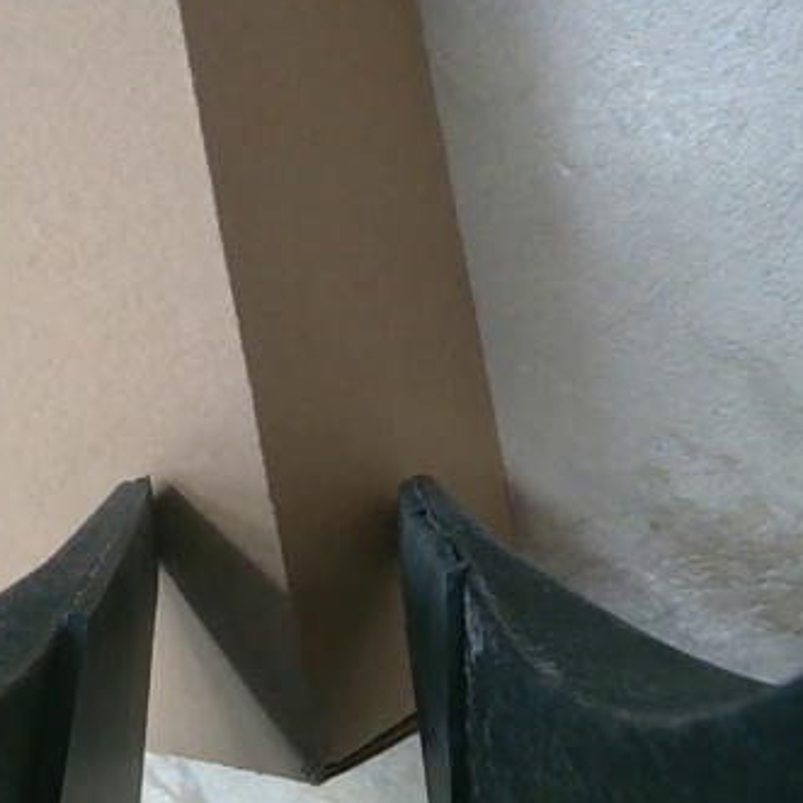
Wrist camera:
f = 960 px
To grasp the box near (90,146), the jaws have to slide left.
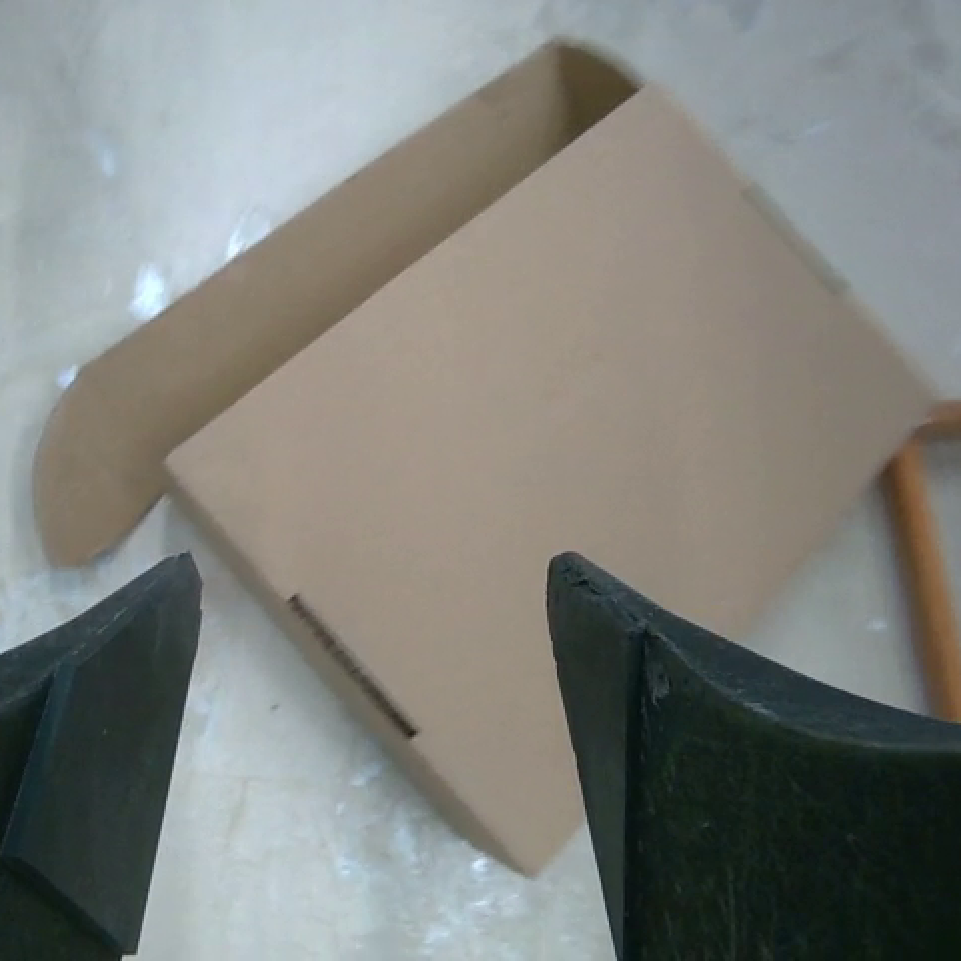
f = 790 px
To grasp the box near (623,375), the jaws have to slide right.
